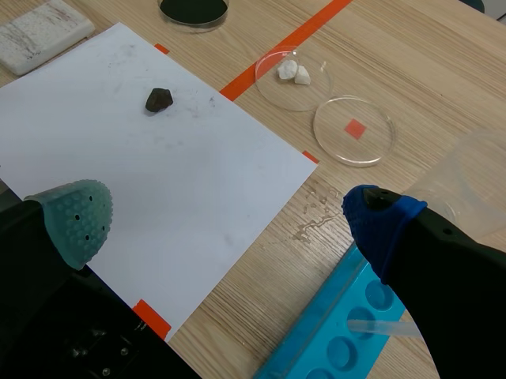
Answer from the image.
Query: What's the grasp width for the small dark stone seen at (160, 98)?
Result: ~2.5 cm
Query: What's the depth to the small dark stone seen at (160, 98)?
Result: ~31.3 cm
